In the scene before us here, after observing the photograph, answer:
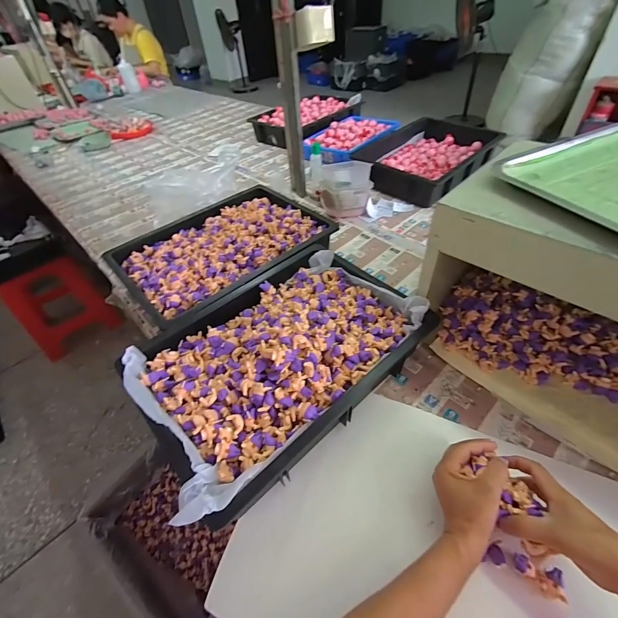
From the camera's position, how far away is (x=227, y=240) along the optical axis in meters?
0.713

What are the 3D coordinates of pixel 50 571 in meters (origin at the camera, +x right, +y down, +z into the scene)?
(-0.801, 0.813, 1.002)

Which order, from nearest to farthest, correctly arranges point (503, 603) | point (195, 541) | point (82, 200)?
1. point (503, 603)
2. point (195, 541)
3. point (82, 200)

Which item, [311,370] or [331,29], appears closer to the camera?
[311,370]

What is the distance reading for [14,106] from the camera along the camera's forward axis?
1.912 m

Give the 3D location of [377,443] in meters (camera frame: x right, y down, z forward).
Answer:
(0.106, 0.208, 0.499)

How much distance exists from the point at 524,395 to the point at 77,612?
4.277 feet

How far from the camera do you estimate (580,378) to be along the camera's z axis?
1.722 ft

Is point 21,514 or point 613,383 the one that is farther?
point 21,514

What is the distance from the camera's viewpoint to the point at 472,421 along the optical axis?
0.518 metres

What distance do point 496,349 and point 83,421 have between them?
152.7 centimetres

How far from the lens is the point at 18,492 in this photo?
1178mm

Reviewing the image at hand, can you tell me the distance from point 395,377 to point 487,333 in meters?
0.182

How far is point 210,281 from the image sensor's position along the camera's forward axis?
0.649 meters

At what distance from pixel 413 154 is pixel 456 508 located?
3.524 feet

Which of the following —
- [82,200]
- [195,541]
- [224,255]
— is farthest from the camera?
[82,200]

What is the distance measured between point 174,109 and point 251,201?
1.403m

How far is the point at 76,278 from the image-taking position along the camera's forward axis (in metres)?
1.541

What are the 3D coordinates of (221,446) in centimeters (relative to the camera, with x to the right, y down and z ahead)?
(-11.6, 18.3, 43.0)

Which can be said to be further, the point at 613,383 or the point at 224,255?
the point at 224,255

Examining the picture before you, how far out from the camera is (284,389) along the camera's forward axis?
18.61 inches

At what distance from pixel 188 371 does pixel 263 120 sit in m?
1.206

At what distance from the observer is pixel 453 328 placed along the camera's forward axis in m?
0.613
